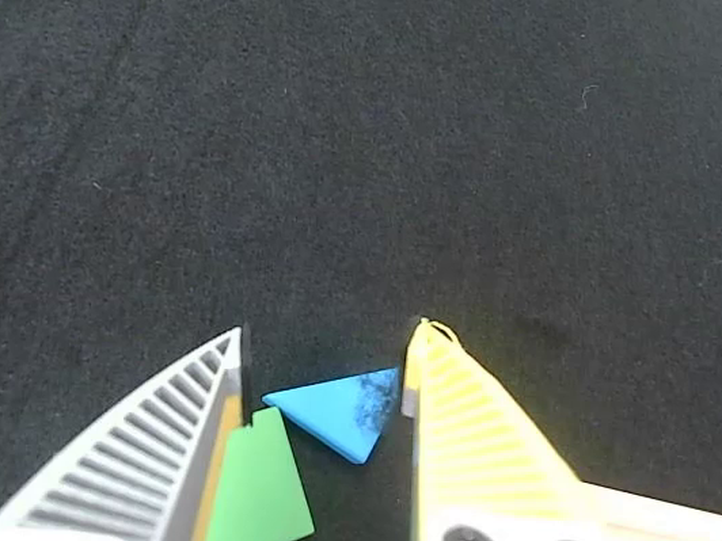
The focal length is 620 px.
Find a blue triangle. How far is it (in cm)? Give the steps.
Position in the image: (338, 412)
Edges: (330, 380), (346, 459)
Size in pixels = sqrt((346 - 330)^2 + (459 - 380)^2) = 81 px
Real size ≈ 2.3 cm
Distance from the camera = focal length * real size / size in pixels = 620 * 2.3 / 81 = 17.6 cm
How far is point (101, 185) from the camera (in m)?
0.195
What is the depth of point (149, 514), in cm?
8.3
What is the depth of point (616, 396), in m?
0.208
